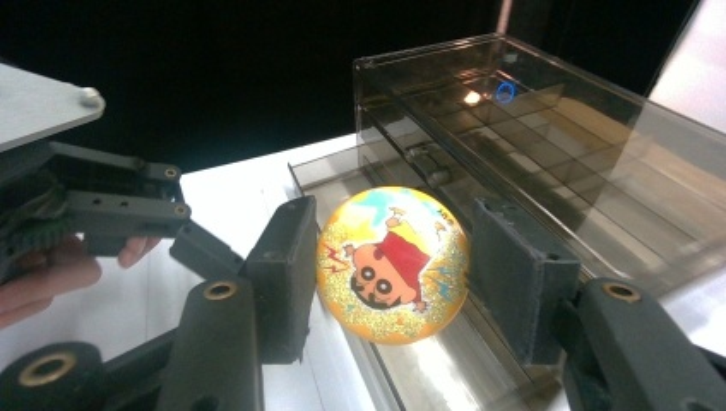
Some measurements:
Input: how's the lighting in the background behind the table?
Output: very dark, almost black
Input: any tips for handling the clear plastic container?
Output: go gently, avoid scratching or knocking it
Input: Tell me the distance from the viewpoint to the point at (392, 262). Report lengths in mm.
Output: The scene depth at the point at (392, 262) is 84 millimeters.
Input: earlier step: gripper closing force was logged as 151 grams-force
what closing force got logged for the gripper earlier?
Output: the gripper closing force was logged as 151 grams-force.
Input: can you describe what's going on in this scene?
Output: a black gripper is holding a round, shiny yellow item with a cartoon character in red on it. behind it is a see-through plastic case with divided compartments on a white surface. another gripper-like device and part of a hand are visible on the left.
